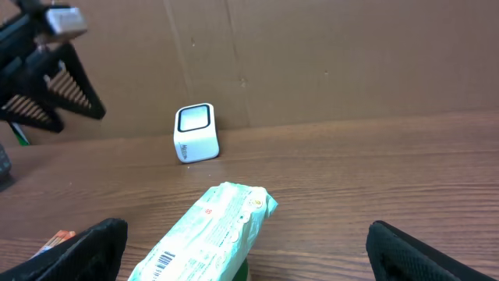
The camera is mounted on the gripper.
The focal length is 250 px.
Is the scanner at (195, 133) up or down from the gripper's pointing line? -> Down.
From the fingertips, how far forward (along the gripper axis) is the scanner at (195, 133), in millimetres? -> 410 mm.
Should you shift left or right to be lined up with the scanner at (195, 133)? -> Left.
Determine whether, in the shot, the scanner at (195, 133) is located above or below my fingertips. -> Above.
